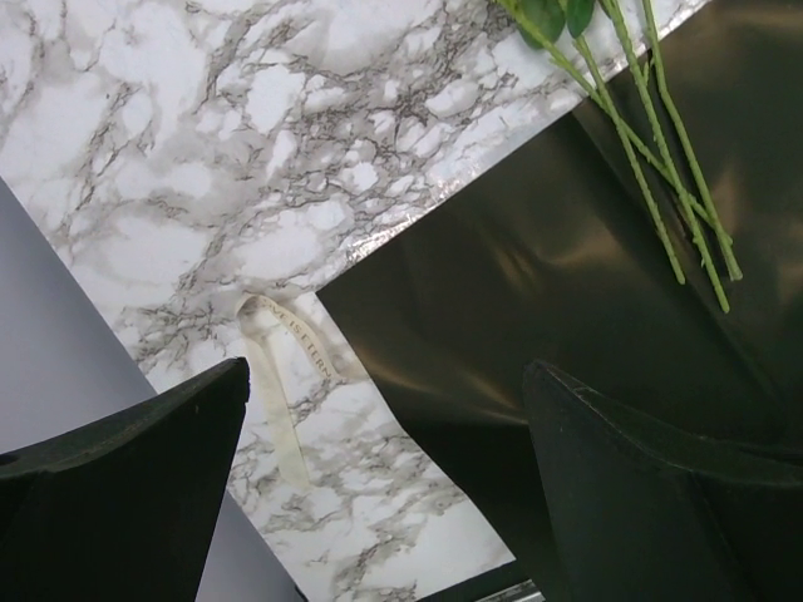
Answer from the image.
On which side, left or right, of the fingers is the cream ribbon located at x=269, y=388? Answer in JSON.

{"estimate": "left"}

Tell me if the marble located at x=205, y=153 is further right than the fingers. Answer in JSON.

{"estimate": false}

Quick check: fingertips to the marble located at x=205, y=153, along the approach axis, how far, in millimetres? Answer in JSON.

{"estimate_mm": 287}

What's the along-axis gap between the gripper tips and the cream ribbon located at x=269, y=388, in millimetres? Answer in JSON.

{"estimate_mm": 153}

